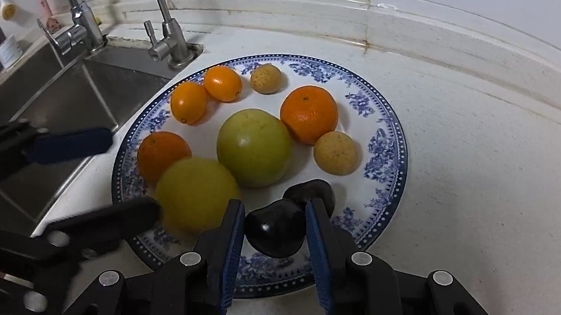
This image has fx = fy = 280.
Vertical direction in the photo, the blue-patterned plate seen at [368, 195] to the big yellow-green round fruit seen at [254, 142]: up.
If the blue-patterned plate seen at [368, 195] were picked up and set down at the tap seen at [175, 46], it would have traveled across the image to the left.
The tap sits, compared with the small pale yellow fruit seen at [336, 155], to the left in the photo.
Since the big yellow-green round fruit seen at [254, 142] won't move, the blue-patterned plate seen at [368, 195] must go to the left in the image to meet it.
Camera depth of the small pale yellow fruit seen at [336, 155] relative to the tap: closer.
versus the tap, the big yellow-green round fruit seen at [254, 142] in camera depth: closer
